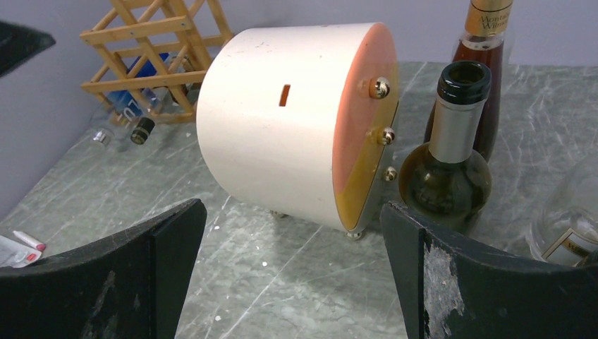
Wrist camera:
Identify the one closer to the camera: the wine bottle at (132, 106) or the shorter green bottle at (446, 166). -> It's the shorter green bottle.
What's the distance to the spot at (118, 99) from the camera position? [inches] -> Depth: 27.4 in.
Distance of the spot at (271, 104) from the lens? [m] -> About 0.290 m.
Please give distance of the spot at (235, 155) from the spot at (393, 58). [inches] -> Just about 8.5 in.
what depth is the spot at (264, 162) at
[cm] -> The depth is 30.9 cm.
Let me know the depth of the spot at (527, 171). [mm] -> I'd estimate 438 mm.
